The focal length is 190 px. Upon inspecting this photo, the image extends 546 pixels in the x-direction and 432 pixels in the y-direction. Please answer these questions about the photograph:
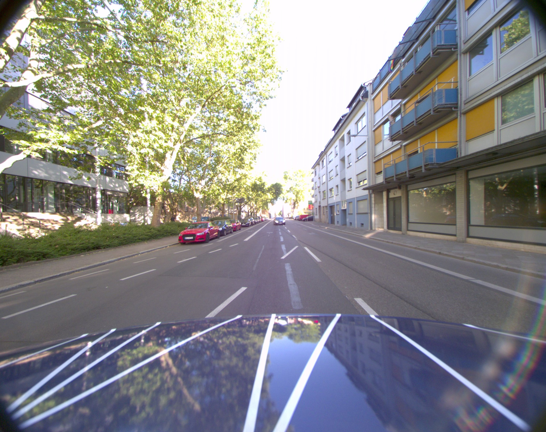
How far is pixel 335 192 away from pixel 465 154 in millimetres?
19364

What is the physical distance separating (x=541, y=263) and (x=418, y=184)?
6939mm

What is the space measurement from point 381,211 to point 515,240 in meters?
9.91

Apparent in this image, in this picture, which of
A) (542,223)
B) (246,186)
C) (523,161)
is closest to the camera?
(523,161)

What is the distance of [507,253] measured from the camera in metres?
7.25

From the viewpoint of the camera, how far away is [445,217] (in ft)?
41.9

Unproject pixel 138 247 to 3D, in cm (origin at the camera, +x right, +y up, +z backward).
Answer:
(-817, -174, -1156)

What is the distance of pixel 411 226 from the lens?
1257 cm

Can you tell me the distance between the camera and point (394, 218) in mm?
14254

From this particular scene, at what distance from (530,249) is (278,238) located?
11.5m

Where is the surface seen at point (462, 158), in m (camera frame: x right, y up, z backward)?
(8.72, 2.76, -8.86)

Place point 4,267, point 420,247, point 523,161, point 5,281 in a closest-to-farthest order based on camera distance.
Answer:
point 5,281, point 4,267, point 523,161, point 420,247

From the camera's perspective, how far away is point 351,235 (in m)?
16.5

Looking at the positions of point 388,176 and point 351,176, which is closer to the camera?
point 388,176

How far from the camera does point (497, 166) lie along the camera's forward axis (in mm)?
7556

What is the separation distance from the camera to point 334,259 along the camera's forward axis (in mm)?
7310

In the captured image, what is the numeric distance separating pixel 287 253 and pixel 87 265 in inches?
308

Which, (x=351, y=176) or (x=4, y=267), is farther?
(x=351, y=176)

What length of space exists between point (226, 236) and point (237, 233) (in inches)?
121

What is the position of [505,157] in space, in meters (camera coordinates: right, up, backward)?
(8.43, 2.22, -7.00)

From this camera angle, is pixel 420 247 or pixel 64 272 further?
pixel 420 247

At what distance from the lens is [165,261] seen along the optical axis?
798 cm

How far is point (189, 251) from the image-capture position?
10323 millimetres
